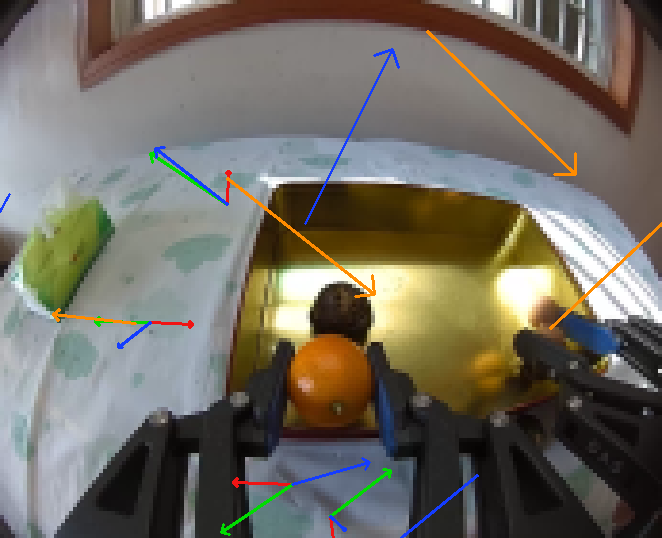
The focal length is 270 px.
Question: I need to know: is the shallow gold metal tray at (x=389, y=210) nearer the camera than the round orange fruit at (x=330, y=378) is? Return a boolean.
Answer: False

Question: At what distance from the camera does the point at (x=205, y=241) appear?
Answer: Around 0.228 meters.

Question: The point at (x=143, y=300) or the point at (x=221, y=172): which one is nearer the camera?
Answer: The point at (x=143, y=300).

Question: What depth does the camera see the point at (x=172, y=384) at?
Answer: Around 0.138 meters.

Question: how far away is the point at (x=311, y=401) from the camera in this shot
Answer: Around 0.086 meters.

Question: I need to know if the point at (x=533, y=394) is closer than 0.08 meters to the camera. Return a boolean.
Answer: False

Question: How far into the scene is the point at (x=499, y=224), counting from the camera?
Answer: Around 0.227 meters.

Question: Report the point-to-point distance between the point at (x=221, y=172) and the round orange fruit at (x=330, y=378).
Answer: Around 0.324 meters.

